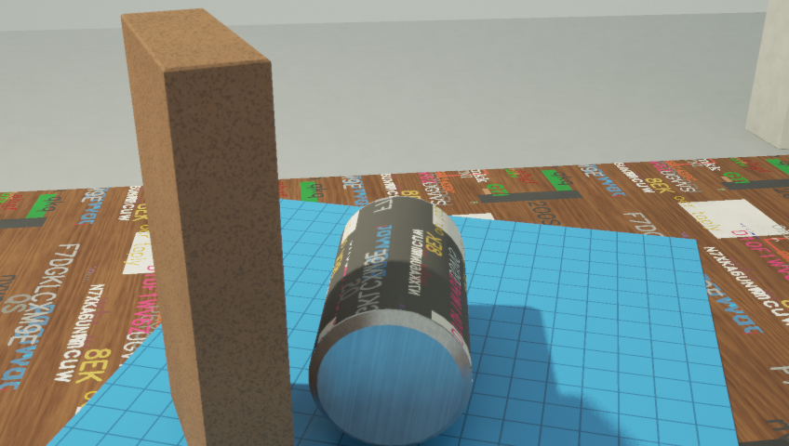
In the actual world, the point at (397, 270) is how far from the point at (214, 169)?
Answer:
12 cm
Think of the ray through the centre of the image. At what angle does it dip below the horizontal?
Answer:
25 deg
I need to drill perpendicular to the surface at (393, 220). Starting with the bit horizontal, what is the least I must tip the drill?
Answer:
84 deg
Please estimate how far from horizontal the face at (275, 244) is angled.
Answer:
90 deg
